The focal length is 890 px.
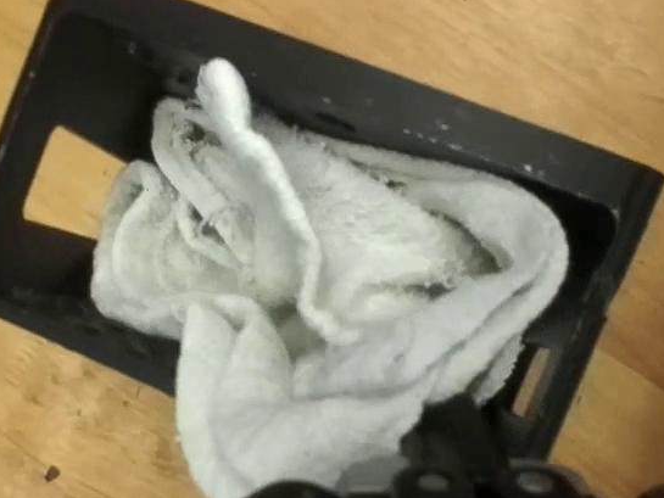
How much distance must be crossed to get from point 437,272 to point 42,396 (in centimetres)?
20.7

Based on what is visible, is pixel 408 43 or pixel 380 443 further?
pixel 408 43

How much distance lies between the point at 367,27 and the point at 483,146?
0.537ft

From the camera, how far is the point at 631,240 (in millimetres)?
177

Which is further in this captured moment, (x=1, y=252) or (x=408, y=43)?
(x=408, y=43)

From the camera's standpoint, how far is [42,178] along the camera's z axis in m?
0.332

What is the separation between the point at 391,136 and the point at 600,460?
0.174 metres

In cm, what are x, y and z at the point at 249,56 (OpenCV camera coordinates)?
(-1.7, -3.8, 18.2)

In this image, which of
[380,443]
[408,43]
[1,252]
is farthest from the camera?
[408,43]

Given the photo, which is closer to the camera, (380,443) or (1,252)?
(380,443)

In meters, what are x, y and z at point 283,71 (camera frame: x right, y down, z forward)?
(-0.010, -0.035, 0.179)

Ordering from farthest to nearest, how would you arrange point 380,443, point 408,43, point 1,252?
point 408,43, point 1,252, point 380,443

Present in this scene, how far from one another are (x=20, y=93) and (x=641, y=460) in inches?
8.94

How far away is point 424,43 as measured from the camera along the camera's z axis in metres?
0.322

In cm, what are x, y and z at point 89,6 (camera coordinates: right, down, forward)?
(-5.1, -5.1, 19.0)

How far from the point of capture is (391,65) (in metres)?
0.323

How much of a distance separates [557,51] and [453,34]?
0.035m

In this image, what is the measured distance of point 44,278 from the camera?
21.7 centimetres

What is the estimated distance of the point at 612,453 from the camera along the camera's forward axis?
0.302 metres

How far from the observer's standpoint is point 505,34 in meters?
0.320

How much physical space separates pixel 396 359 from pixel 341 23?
7.71 inches

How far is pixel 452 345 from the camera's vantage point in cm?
15.9

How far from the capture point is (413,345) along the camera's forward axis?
0.158 metres
